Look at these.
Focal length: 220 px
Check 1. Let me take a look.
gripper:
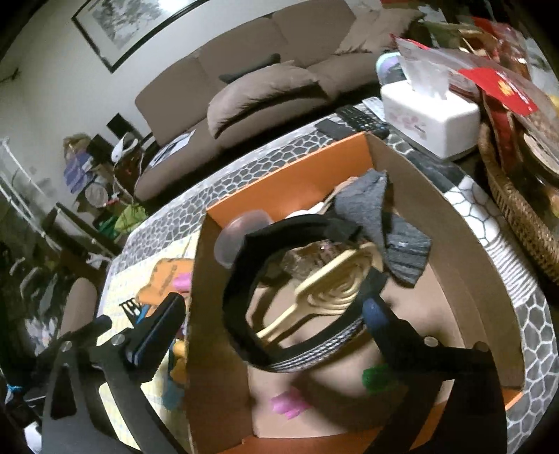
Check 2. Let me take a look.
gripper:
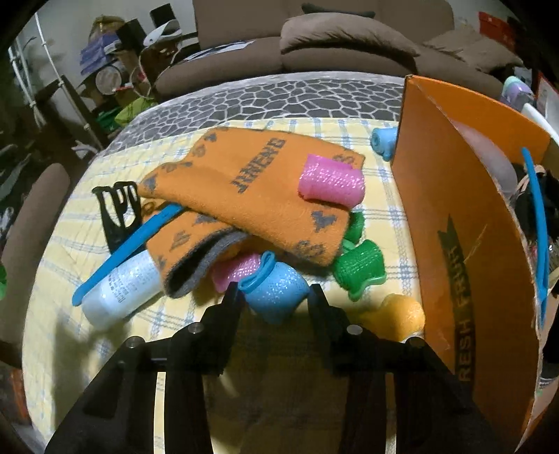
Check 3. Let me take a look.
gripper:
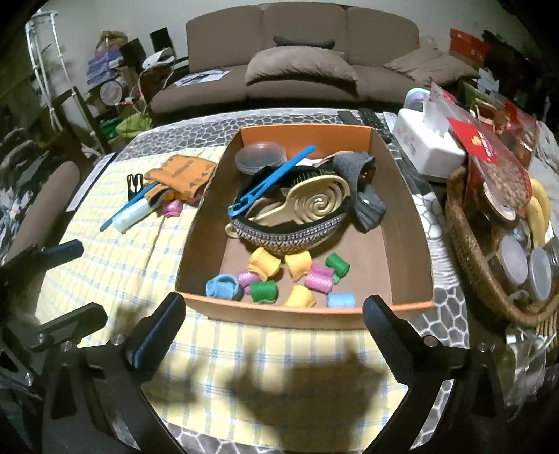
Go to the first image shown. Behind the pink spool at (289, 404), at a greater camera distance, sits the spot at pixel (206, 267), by 8.3 cm.
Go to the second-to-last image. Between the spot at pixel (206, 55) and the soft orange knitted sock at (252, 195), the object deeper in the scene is the spot at pixel (206, 55).
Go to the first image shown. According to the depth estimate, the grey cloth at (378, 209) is 16.3 cm from the camera.
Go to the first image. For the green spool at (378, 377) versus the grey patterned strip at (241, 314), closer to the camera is the green spool.
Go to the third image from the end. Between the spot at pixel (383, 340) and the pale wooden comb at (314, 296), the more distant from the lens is the pale wooden comb at (314, 296).
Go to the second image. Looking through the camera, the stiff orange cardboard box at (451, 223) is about 7.9 cm away.
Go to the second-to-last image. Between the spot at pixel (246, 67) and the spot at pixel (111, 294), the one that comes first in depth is the spot at pixel (111, 294).
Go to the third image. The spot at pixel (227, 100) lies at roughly 94.8 cm from the camera.
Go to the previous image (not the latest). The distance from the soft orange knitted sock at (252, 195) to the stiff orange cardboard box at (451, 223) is 10.2 cm.
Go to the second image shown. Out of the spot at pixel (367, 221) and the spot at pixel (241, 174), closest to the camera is the spot at pixel (241, 174).
